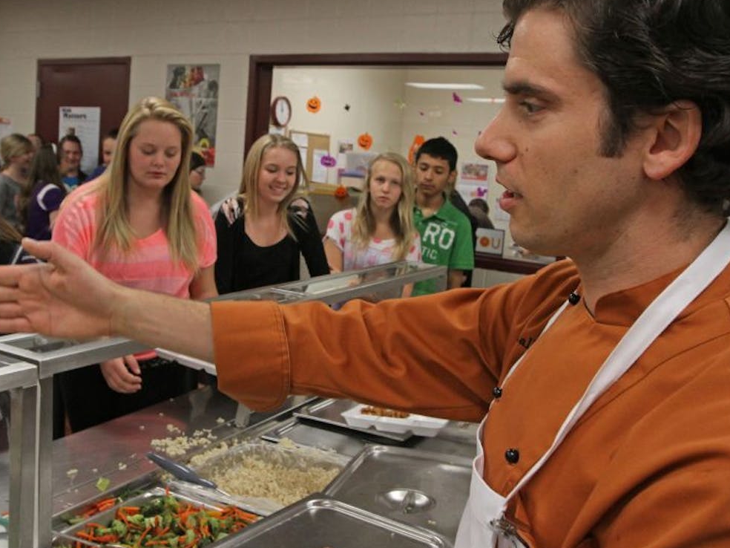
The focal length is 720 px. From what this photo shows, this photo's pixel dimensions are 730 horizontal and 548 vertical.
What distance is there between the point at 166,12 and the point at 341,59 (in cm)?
183

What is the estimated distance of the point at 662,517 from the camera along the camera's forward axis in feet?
2.42

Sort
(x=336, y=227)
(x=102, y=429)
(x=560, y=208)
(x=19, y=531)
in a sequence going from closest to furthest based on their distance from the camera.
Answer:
(x=560, y=208)
(x=19, y=531)
(x=102, y=429)
(x=336, y=227)

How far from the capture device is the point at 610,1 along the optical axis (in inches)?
34.6

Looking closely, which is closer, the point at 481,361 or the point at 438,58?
the point at 481,361

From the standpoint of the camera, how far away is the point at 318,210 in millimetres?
6042

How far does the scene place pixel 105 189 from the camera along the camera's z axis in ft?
8.01

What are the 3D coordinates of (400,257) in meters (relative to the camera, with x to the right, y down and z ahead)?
(0.18, -0.08, 3.61)

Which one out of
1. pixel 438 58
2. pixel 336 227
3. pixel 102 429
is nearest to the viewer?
pixel 102 429

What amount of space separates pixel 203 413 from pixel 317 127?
4964 millimetres

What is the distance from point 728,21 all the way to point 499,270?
4527 millimetres

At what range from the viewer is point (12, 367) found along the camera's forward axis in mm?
1060

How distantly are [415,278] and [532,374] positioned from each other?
1257 mm

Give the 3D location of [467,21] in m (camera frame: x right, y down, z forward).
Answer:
(0.67, -1.66, 4.76)

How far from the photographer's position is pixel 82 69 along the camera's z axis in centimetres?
647

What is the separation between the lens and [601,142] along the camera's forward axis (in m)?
0.89

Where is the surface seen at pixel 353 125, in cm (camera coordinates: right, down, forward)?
(-12, -149, 717)

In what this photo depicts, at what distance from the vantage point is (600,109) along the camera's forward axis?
89cm

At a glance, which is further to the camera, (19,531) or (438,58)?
(438,58)

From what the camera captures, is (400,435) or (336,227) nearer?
(400,435)

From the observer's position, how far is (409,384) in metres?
1.30

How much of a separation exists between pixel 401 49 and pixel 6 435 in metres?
4.31

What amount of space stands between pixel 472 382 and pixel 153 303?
58 cm
